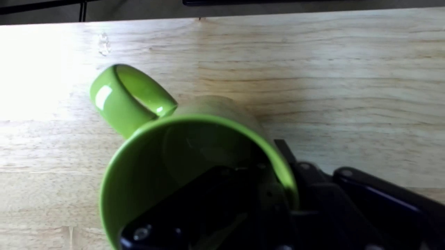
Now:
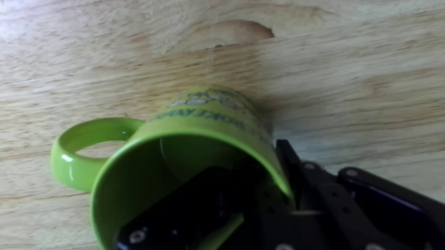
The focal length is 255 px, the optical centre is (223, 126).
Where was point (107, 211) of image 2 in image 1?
moved
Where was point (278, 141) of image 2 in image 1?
on the gripper
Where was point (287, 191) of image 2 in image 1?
on the gripper
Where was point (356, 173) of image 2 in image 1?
on the gripper
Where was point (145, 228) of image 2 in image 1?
on the gripper
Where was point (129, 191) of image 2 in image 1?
moved
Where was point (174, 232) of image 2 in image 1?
on the gripper
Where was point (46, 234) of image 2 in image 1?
out of view
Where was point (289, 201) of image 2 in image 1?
on the gripper
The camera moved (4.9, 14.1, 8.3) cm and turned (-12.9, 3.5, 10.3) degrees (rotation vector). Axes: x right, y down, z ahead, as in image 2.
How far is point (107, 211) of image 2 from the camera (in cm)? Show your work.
Match in image 1: it moved, so can't triangulate
Estimated depth ≈ 12.3 cm
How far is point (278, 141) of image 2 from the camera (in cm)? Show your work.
Match in image 1: it moves with the camera, so can't triangulate
Estimated depth ≈ 16.5 cm
